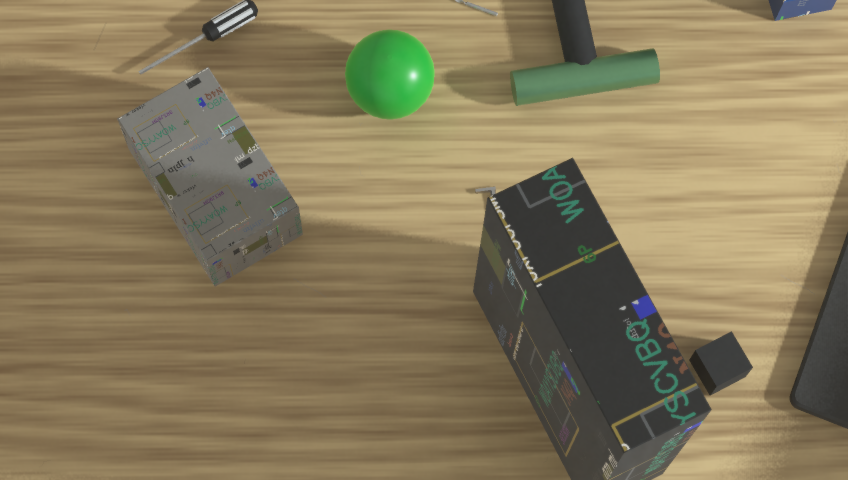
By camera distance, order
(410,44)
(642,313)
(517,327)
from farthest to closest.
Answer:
(410,44) > (517,327) > (642,313)

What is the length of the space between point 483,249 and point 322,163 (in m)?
0.197

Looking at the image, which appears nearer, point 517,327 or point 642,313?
point 642,313

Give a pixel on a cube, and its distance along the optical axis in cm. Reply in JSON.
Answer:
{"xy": [720, 363], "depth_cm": 134.9}

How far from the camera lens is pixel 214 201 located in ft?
4.399

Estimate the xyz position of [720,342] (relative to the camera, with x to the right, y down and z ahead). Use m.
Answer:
(0.212, 0.073, 1.354)

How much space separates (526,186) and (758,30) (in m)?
0.359

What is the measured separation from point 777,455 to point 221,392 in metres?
0.404

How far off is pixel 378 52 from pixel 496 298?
207mm

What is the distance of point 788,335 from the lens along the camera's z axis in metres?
1.387

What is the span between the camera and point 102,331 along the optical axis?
1379 millimetres

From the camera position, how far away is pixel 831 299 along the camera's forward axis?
1.384 meters

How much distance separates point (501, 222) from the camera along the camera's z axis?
1.179 m

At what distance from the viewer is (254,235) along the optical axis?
133.9cm

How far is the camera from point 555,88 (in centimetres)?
141.8

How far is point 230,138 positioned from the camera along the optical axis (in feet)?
4.446

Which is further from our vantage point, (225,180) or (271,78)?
(271,78)

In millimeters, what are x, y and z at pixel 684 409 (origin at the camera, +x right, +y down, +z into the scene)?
(158, 103, 1145)

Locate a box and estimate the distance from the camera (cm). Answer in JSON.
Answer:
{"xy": [583, 331], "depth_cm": 115.9}
